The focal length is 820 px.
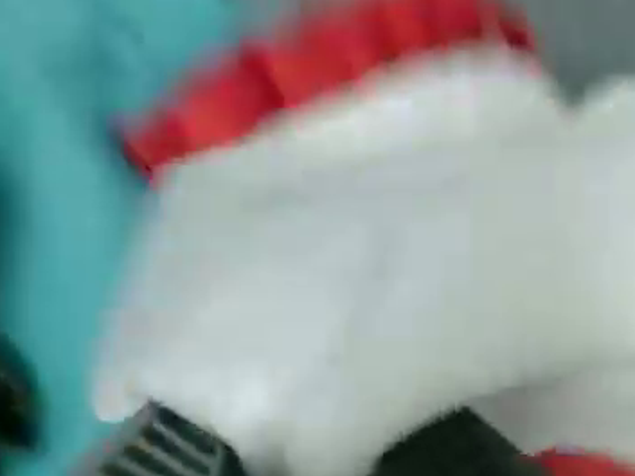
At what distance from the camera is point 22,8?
278mm

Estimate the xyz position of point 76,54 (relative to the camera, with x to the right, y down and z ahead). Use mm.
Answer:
(-83, -63, 283)

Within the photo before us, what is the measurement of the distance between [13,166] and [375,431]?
0.216 meters

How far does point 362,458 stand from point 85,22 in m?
0.228

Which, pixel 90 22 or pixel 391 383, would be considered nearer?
pixel 391 383

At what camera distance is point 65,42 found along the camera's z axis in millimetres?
282

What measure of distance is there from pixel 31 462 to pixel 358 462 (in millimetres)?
203

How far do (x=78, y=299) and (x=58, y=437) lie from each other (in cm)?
4.5

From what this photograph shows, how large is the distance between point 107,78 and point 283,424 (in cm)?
21.5

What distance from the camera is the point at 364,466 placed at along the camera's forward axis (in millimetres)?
100

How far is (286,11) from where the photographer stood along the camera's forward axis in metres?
0.302

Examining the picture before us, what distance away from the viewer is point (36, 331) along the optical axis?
27.4 cm

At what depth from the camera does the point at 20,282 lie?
275 mm

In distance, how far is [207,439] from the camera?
4.03 inches

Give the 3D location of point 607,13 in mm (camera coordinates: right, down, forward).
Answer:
(110, -85, 307)

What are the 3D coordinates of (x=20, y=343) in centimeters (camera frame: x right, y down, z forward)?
(-9.8, 3.5, 27.4)

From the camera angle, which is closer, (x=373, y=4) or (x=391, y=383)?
(x=391, y=383)

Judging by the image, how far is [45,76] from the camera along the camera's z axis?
28.1 centimetres

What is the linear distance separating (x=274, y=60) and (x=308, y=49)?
1.3 centimetres

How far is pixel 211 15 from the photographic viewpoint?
0.300 metres

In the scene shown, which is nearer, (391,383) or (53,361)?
(391,383)
